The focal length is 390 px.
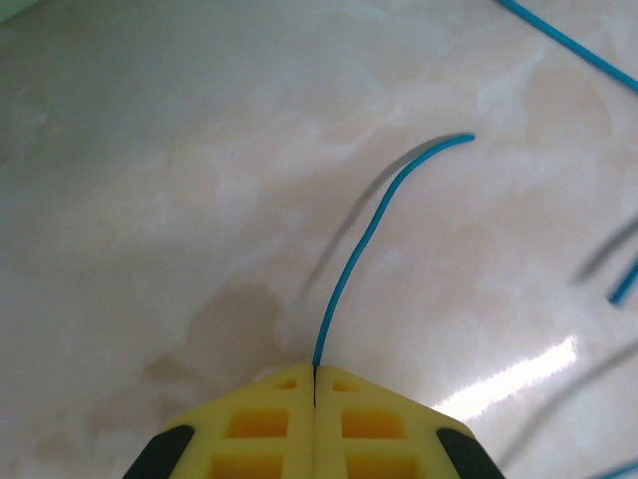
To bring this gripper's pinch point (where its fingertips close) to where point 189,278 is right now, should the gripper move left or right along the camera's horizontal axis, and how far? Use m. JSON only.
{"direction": "left", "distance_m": 0.032}

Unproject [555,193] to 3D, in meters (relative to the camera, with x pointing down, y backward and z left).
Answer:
(-0.013, -0.099, -0.062)

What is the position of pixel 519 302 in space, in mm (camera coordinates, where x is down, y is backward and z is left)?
(15, -100, -53)

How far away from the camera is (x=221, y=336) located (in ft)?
0.33

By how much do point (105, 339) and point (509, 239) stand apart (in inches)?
4.23

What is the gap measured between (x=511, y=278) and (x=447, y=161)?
1.35 inches

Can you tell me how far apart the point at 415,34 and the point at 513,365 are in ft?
0.29

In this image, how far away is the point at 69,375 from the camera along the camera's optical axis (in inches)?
3.98

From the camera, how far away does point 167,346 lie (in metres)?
0.10

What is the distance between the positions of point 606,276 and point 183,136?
0.11 metres

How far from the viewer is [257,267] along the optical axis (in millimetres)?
100

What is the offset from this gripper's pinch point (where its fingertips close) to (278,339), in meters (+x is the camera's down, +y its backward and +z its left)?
(-0.009, -0.007, 0.009)

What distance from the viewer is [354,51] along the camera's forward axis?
0.10 m

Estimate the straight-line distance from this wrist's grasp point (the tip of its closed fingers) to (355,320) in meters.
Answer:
0.02

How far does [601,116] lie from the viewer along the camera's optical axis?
0.324 ft

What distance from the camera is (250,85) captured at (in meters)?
0.10

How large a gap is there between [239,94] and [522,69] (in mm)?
72

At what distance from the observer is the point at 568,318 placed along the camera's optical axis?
10.0cm

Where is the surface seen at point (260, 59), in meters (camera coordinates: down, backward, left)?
(-0.046, -0.099, 0.013)

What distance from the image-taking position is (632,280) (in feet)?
0.33

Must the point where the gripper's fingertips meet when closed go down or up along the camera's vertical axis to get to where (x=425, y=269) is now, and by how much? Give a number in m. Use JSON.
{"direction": "up", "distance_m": 0.027}

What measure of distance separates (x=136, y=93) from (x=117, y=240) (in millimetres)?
38
